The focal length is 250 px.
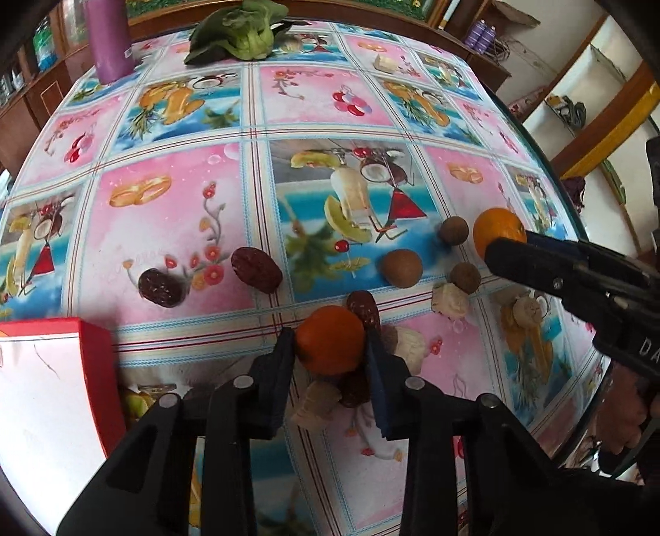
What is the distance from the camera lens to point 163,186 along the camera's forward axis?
143 mm

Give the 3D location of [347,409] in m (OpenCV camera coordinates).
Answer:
(0.011, 0.073, 0.121)

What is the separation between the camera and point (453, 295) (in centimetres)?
14.6

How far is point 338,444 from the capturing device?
0.11 metres

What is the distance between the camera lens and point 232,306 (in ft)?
0.42

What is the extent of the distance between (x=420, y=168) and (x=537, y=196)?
0.23 meters

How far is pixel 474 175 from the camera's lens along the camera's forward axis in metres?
0.22

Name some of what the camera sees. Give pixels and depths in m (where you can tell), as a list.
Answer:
- red box [97, 371]
- dark date [363, 309]: 0.131 m
- darker orange [330, 345]: 0.103 m

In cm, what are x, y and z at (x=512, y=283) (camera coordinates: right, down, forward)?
(16.6, 1.1, 18.2)

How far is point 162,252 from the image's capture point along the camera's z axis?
0.423ft

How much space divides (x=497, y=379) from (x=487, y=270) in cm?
8.8

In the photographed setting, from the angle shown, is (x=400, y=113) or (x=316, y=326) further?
(x=400, y=113)

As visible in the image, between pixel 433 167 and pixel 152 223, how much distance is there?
0.757ft

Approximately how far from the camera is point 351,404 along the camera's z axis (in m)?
0.11

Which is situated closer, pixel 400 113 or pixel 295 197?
pixel 295 197

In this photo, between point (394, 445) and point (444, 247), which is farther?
point (444, 247)

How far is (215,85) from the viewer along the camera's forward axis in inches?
7.55

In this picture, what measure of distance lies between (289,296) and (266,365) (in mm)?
53
